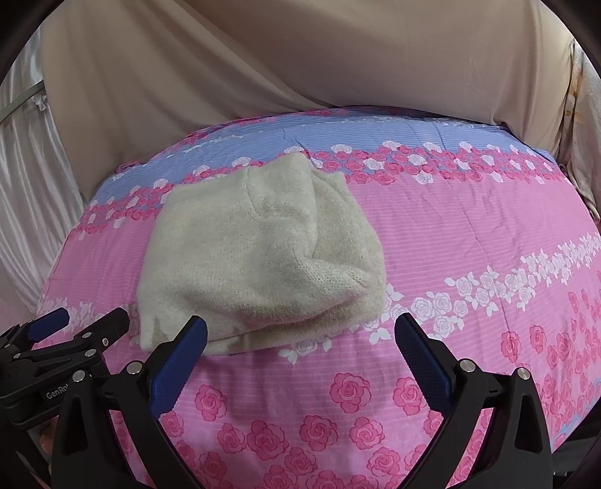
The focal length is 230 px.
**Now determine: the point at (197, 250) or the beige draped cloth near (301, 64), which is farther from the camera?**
the beige draped cloth near (301, 64)

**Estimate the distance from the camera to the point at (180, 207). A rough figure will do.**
10 inches

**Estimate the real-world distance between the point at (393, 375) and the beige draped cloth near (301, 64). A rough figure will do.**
23 inches

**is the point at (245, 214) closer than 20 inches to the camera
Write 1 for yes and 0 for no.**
1

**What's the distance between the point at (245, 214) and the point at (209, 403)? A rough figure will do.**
8 inches

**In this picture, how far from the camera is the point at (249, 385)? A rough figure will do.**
7 inches

